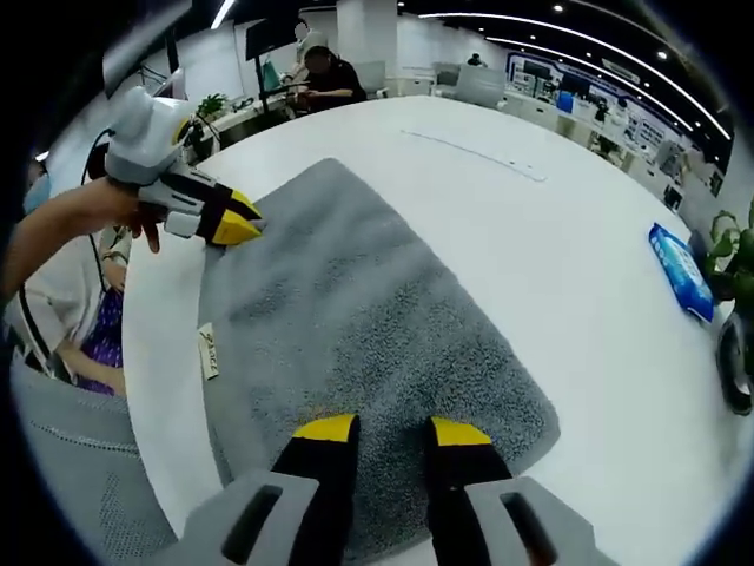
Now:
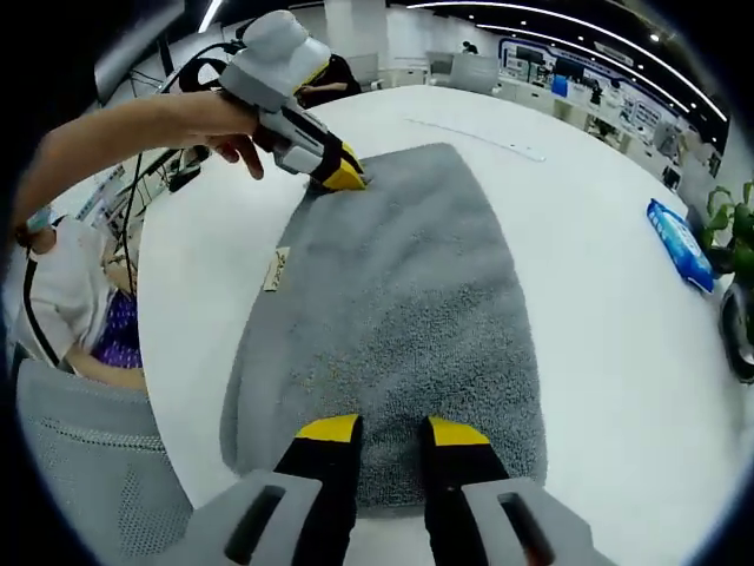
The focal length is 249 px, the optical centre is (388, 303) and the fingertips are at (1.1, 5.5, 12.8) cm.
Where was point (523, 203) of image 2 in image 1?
[518, 228]
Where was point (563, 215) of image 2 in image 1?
[560, 241]
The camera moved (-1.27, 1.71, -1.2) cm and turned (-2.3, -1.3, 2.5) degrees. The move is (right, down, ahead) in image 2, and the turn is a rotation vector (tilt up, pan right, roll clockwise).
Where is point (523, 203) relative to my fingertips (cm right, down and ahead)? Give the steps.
Match in image 1: (518, 228)
Lens distortion: too large to triangulate
Depth by eye: about 22.8 cm
Right of the camera: about 14.7 cm
Down from the camera: about -10.9 cm
Offset = (right, down, depth) - fingertips = (14.7, -10.9, 22.8) - (1.1, 5.5, 12.8) = (13.6, -16.4, 10.0) cm
Would closing now pinch that exact spot? no
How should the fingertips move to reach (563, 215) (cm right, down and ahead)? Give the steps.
Match in image 1: (560, 241)
Lens distortion: too large to triangulate
Depth by eye: about 21.7 cm
Right of the camera: about 19.7 cm
Down from the camera: about -9.9 cm
Offset = (right, down, depth) - fingertips = (19.7, -9.9, 21.7) - (1.1, 5.5, 12.8) = (18.6, -15.4, 8.9) cm
Would closing now pinch that exact spot? no
